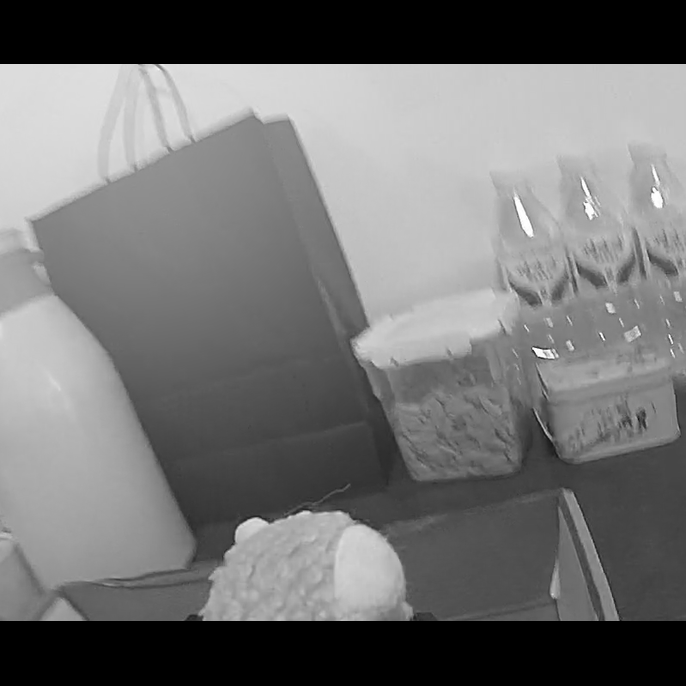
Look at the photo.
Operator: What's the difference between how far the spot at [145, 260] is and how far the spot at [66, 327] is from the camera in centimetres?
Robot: about 7.3 centimetres
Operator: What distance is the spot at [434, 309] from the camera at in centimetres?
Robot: about 55.0 centimetres
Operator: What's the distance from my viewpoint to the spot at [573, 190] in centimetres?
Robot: about 52.9 centimetres
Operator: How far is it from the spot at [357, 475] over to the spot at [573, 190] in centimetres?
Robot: about 31.4 centimetres
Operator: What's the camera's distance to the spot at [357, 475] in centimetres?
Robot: about 53.0 centimetres
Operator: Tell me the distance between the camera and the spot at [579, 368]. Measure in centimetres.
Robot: about 48.7 centimetres
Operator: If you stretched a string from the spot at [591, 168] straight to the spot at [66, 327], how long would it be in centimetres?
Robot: about 45.2 centimetres
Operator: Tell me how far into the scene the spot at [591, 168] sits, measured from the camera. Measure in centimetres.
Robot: about 52.0 centimetres
